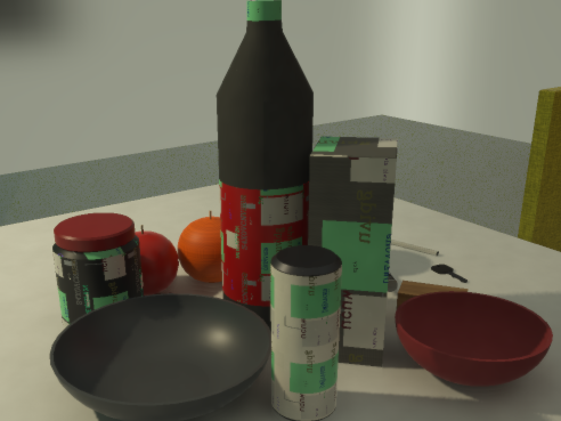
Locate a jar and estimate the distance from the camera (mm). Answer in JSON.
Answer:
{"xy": [96, 262], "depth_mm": 605}

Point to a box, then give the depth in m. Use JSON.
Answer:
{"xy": [356, 234], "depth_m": 0.560}

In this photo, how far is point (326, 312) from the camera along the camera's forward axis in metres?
0.484

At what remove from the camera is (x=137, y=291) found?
646mm

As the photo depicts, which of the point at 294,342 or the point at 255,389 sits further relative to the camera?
the point at 255,389

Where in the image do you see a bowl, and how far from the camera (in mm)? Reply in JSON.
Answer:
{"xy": [161, 356], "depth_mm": 598}

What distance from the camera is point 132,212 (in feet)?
3.335

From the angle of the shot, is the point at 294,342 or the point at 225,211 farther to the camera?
the point at 225,211

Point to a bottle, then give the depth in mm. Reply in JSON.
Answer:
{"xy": [262, 158], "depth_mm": 577}

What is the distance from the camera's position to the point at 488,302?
63.6 centimetres

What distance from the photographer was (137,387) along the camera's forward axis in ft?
1.806

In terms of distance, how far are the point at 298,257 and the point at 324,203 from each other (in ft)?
0.262

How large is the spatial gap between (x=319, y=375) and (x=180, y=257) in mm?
296

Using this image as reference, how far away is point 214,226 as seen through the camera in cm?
74.0

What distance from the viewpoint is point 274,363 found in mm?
510

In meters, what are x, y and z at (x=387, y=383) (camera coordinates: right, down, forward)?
(0.092, 0.150, 0.570)

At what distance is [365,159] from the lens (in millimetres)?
539

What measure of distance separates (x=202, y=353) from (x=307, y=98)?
24.9cm

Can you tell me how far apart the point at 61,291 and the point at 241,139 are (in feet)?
0.774

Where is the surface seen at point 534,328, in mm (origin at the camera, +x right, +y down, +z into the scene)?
(224, 105, 598)
